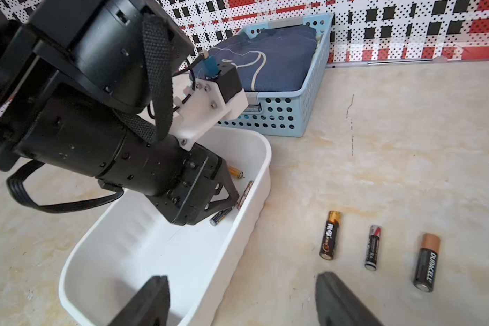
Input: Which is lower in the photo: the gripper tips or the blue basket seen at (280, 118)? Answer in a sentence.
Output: The gripper tips are lower in the photo.
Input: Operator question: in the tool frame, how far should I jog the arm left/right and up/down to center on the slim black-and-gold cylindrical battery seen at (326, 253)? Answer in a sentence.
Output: The alignment correction needed for the slim black-and-gold cylindrical battery seen at (326, 253) in the gripper's own frame is 8.7 cm to the right and 9.8 cm down.
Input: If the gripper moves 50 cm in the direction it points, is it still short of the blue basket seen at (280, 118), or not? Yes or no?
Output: no
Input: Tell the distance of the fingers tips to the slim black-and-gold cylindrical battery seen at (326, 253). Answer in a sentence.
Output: Distance from the claw tips to the slim black-and-gold cylindrical battery seen at (326, 253) is estimated at 17.2 cm.
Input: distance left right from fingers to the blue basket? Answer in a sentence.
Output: The lateral offset of the blue basket from the gripper fingertips is 6.0 cm to the right.
